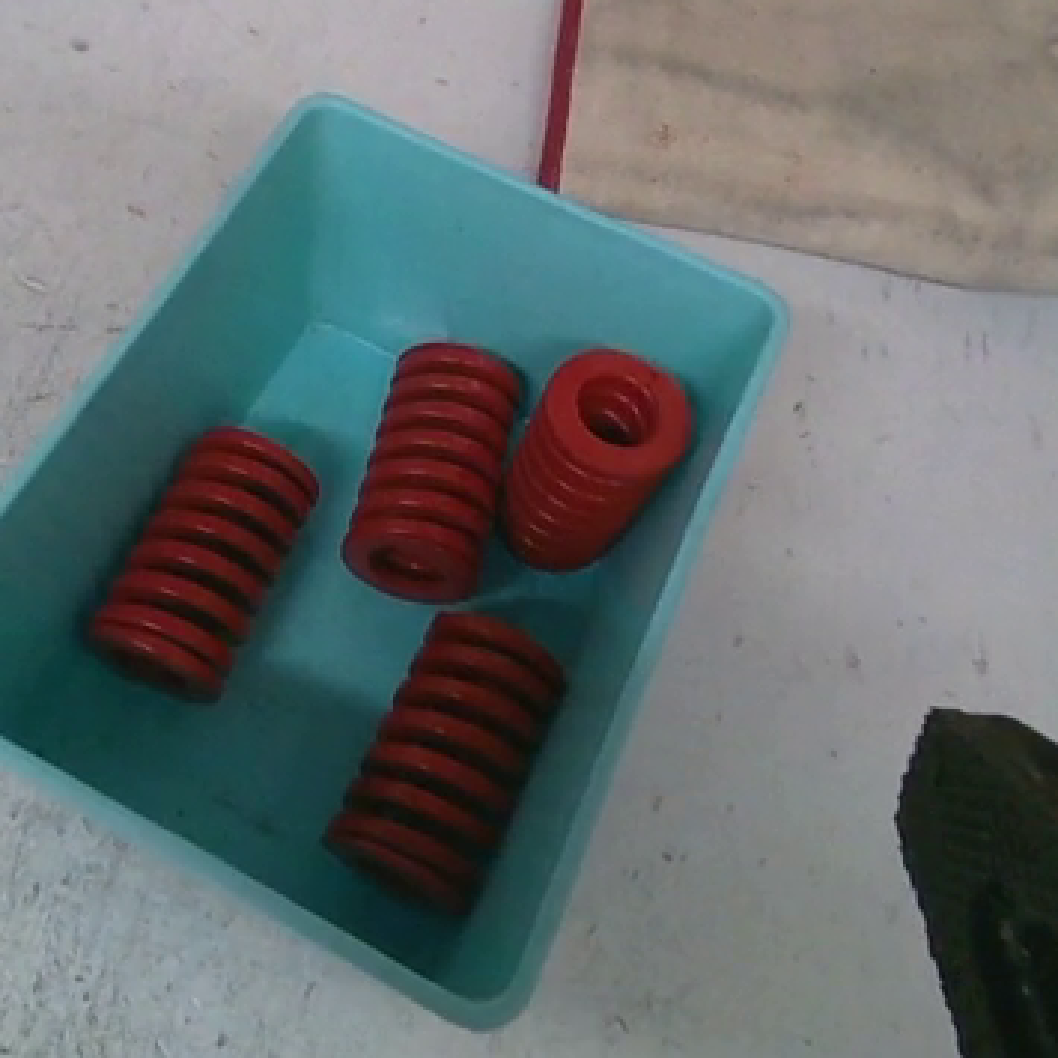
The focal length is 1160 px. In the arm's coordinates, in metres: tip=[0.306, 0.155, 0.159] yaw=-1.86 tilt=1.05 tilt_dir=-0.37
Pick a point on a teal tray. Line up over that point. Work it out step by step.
Teal tray: pixel (102, 457)
Going straight down, the gripper lands at: (310, 931)
Offset right in the image ≈ -0.040 m
Offset up in the image ≈ 0.081 m
Image right, in the arm's axes = (cos(yaw), sin(yaw)) = (cos(-1.86), sin(-1.86)) = (-0.285, -0.958)
Image up, in the arm's axes = (-sin(yaw), cos(yaw)) = (0.958, -0.285)
Move = offset right · image right + offset up · image up = -0.040 · (-0.285, -0.958) + 0.081 · (0.958, -0.285) = (0.089, 0.015) m
Goal = tip + move = (0.306, 0.155) + (0.089, 0.015) = (0.395, 0.170) m
Length of the move = √(0.089² + 0.015²) = 0.090 m
Lined up already (within 0.02 m)? 0.090 ≥ 0.02, so no
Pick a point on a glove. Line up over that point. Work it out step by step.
Glove: pixel (913, 123)
Going straight down, the gripper lands at: (310, 931)
Offset right in the image ≈ 0.167 m
Offset up in the image ≈ 0.218 m
Image right, in the arm's axes = (cos(yaw), sin(yaw)) = (cos(-1.86), sin(-1.86)) = (-0.285, -0.958)
Image up, in the arm's axes = (-sin(yaw), cos(yaw)) = (0.958, -0.285)
Move = offset right · image right + offset up · image up = 0.167 · (-0.285, -0.958) + 0.218 · (0.958, -0.285) = (0.161, -0.222) m
Goal = tip + move = (0.306, 0.155) + (0.161, -0.222) = (0.467, -0.067) m
Length of the move = √(0.161² + (-0.222)²) = 0.274 m
Lined up already (within 0.02 m)? 0.274 ≥ 0.02, so no
